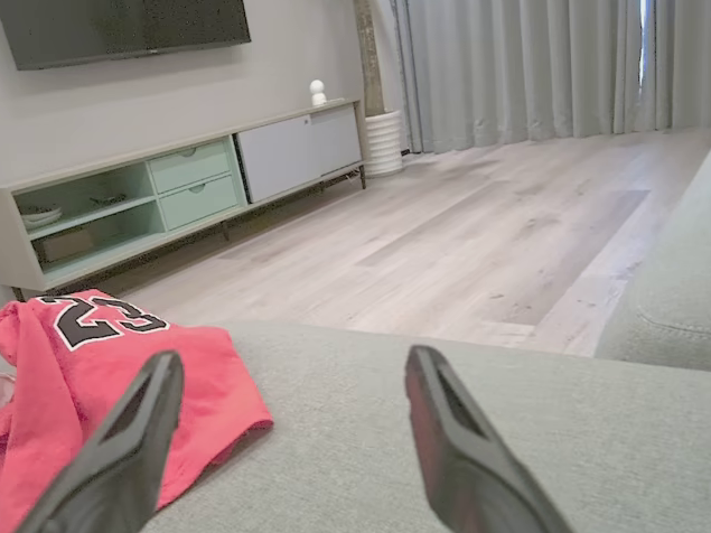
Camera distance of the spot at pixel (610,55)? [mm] 3336 mm.
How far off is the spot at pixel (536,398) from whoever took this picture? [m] 0.36 m.
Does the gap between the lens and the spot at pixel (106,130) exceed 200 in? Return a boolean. False
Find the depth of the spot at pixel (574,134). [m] 3.55 m.
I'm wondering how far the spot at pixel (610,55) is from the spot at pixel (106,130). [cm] 272 cm.
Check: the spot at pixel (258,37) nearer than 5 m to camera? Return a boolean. True
